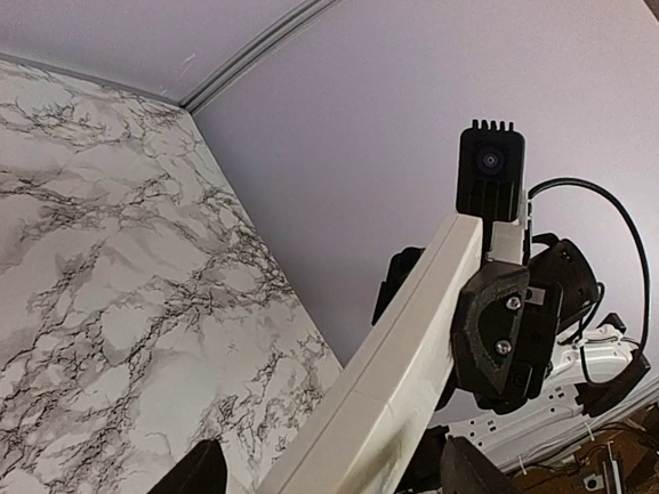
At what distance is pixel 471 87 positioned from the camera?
0.632 metres

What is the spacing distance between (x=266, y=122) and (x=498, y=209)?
2.061 ft

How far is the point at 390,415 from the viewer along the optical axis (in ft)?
0.271

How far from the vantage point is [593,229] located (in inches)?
23.58

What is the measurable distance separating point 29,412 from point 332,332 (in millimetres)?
588

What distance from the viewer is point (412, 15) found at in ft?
2.105

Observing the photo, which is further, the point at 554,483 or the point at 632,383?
the point at 554,483

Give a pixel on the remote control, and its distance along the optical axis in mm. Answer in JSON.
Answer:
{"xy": [398, 373], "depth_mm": 87}

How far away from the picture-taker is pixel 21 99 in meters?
0.325

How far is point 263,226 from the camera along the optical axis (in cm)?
75.7

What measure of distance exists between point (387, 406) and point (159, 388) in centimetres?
31.2

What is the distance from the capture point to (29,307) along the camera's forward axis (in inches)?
9.58

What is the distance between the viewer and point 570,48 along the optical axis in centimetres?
56.9

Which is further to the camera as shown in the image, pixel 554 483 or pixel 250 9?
pixel 554 483

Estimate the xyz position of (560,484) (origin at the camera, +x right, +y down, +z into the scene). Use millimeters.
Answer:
(1433, 1454, 1774)

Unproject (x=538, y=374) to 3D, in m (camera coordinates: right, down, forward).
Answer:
(0.111, 0.067, 0.176)

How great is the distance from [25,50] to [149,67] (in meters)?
0.239

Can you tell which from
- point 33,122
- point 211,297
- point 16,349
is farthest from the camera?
point 211,297
